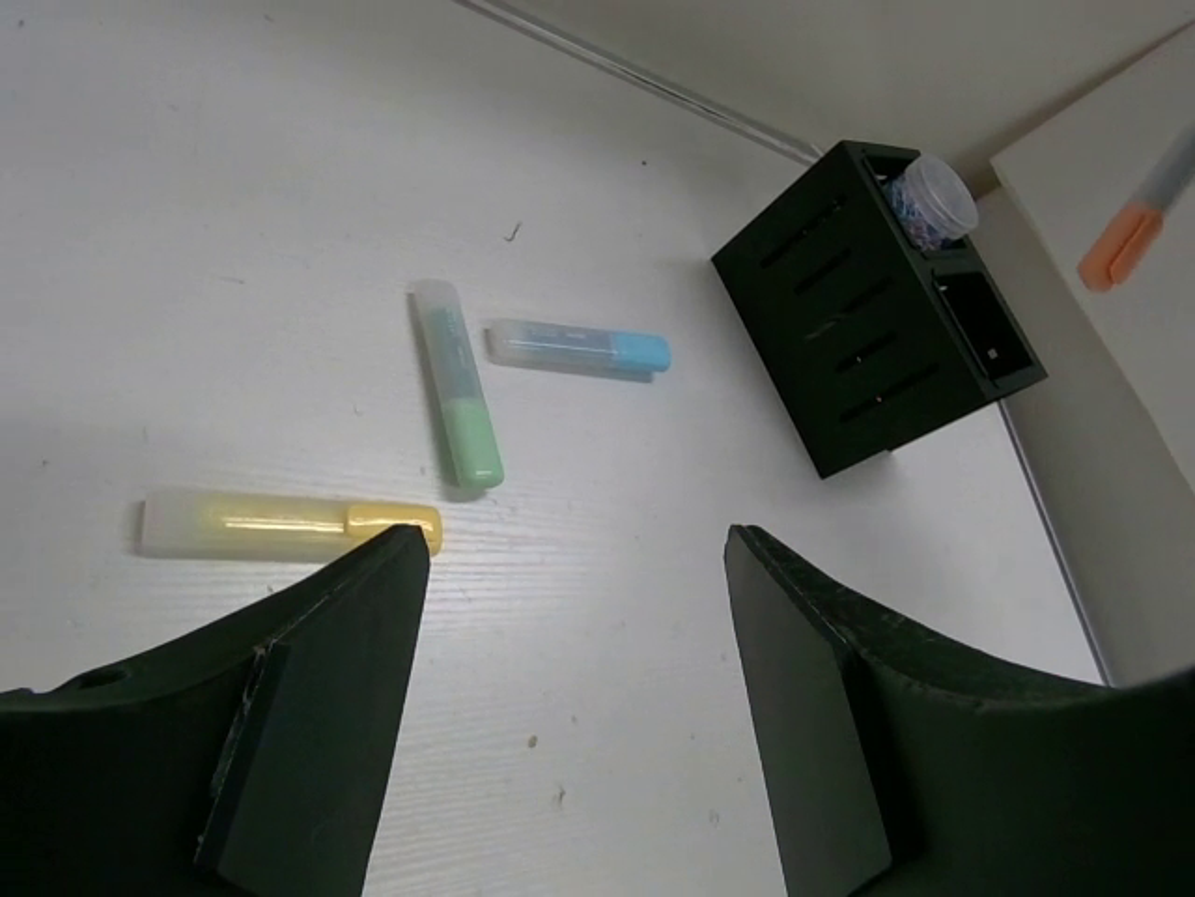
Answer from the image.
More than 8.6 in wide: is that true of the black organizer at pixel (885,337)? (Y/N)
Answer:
N
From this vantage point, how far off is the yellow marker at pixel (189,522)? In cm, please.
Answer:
28.2 cm.
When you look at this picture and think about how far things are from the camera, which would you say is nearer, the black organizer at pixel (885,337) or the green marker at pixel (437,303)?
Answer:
The green marker is in front.
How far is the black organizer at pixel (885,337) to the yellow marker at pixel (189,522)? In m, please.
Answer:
About 0.401 m apart.
